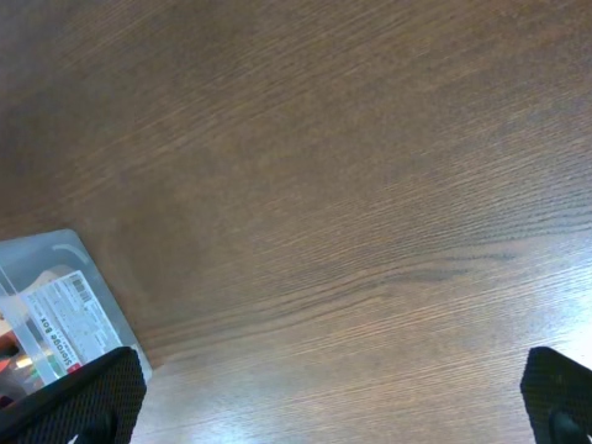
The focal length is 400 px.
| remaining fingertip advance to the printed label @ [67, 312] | 18.8 centimetres |
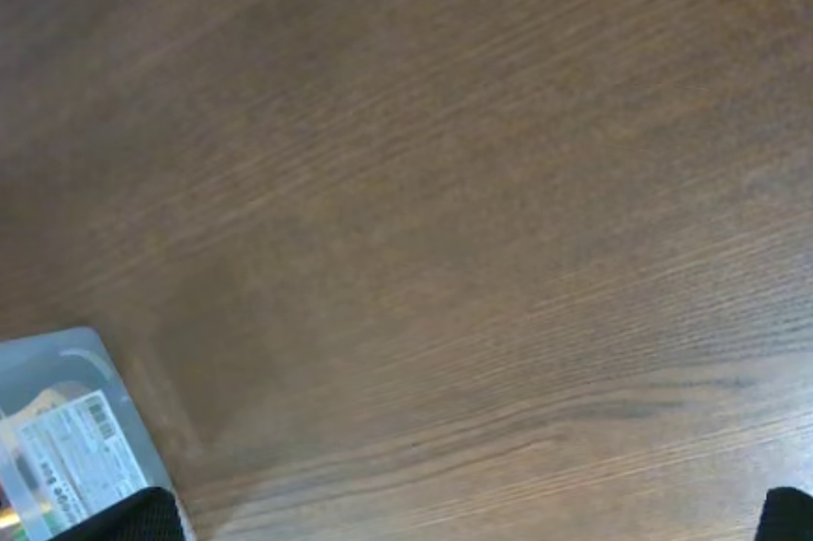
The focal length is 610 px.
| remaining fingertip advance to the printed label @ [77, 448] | 18.7 centimetres |
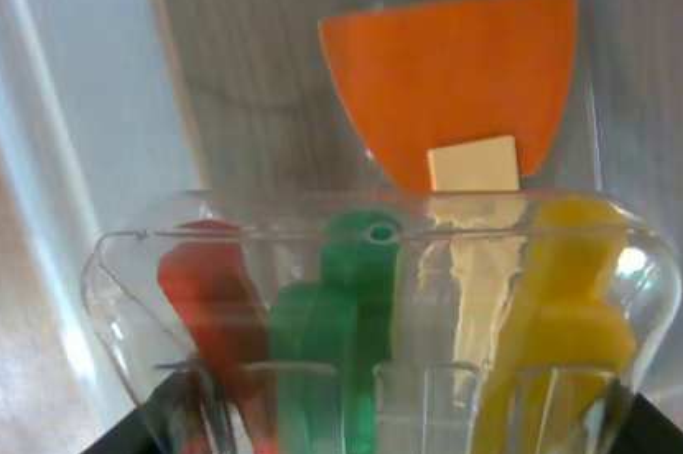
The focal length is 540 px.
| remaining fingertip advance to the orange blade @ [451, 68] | 13.3 centimetres |
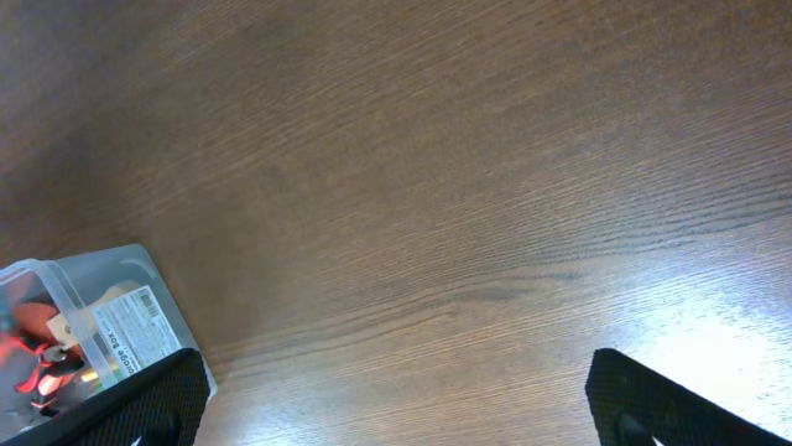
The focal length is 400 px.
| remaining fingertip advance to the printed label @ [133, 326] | 18.4 centimetres |
